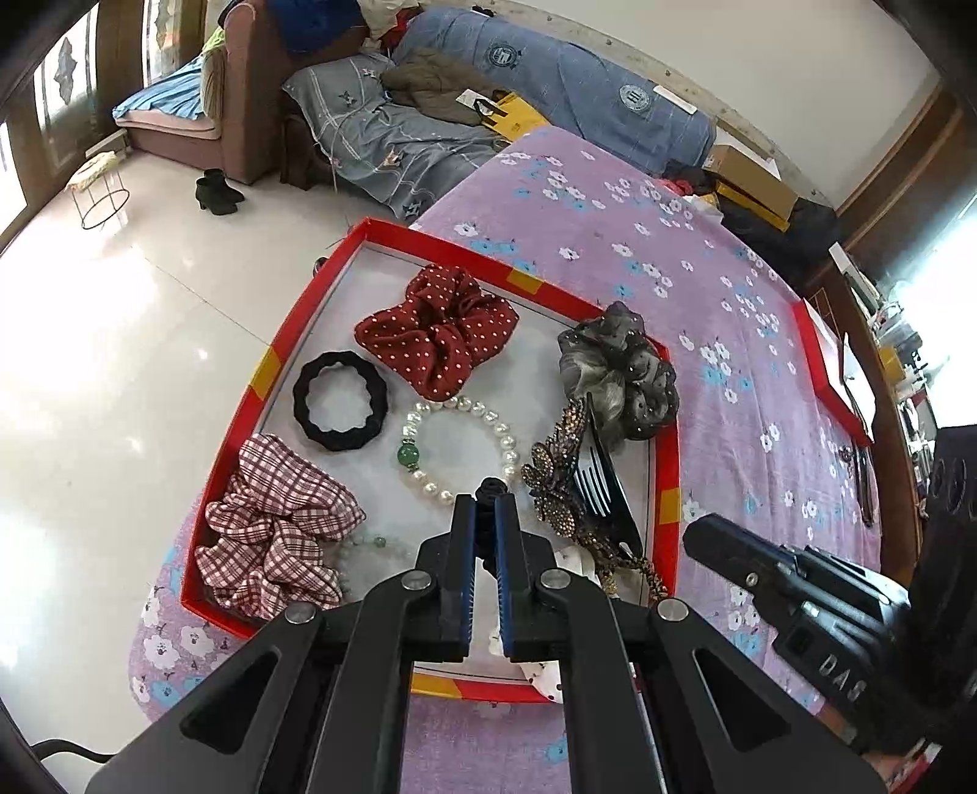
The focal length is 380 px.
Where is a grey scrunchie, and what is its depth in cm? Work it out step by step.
Pixel: (609, 360)
Edges: (582, 322), (653, 436)
Size in pixels = √((653 − 582)² + (436 − 322)²) = 134 px
Actual size ≈ 9.1 cm
Depth = focal length × actual size ÷ size in pixels = 380 × 9.1 ÷ 134 = 25.8 cm
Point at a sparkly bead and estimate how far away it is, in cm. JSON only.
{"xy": [408, 453], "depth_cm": 19.5}
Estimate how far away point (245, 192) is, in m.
1.24
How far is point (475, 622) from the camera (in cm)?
17.7
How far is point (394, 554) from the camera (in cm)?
17.8
